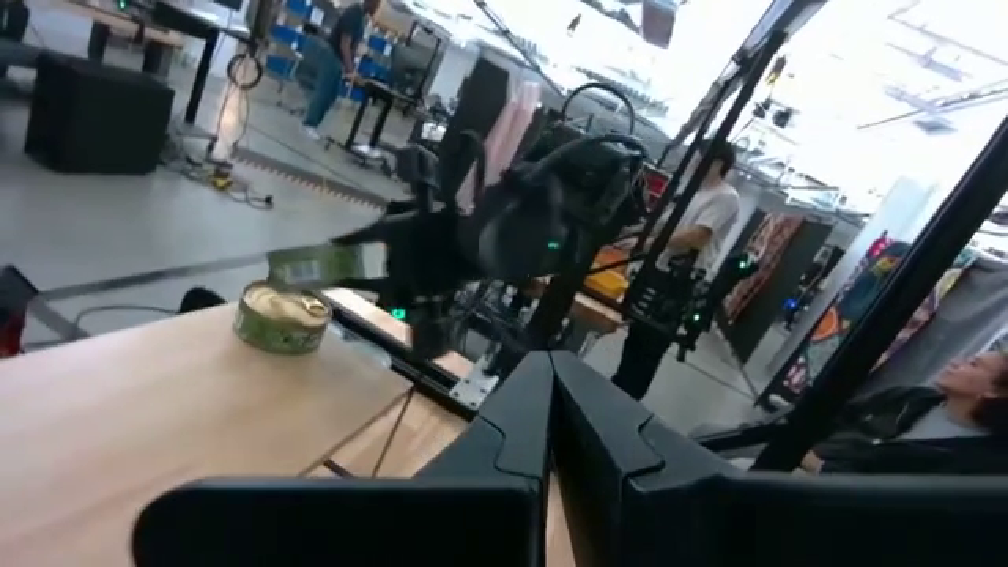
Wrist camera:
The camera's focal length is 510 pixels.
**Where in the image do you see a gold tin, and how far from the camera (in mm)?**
(284, 315), 466mm

